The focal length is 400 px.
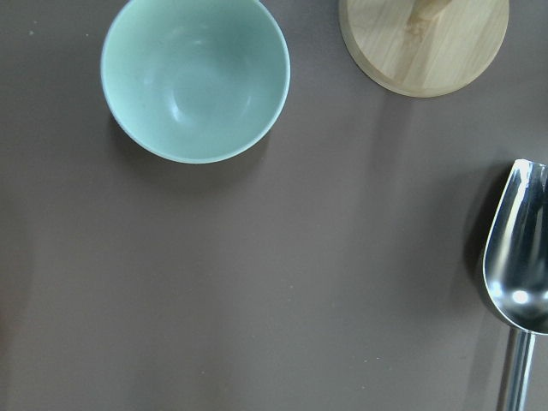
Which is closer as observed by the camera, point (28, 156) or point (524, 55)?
point (28, 156)

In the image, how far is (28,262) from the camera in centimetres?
33.6

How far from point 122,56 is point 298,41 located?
0.147 meters

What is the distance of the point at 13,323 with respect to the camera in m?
0.336

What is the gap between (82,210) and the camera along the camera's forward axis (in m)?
0.338

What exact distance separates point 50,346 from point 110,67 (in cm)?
23.9

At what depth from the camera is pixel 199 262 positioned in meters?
0.345

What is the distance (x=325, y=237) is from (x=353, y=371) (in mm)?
123

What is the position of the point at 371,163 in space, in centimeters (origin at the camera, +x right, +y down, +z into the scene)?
(8.5, -3.6, 35.1)

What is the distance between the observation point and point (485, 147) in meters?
0.357

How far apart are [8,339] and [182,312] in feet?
0.489

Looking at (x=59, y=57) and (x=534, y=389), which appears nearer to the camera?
(x=59, y=57)

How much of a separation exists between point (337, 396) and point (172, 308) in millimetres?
166

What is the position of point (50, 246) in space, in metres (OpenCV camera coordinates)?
(-0.191, 0.036, 0.337)

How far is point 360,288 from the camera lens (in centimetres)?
35.3

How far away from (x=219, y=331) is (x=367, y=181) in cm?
18.6

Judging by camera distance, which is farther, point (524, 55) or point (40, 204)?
point (524, 55)

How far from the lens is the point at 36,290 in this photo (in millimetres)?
337

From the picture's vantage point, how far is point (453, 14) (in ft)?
1.126

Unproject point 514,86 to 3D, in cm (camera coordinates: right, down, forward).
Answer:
(21.7, -10.7, 35.8)

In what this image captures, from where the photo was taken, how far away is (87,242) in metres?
0.339
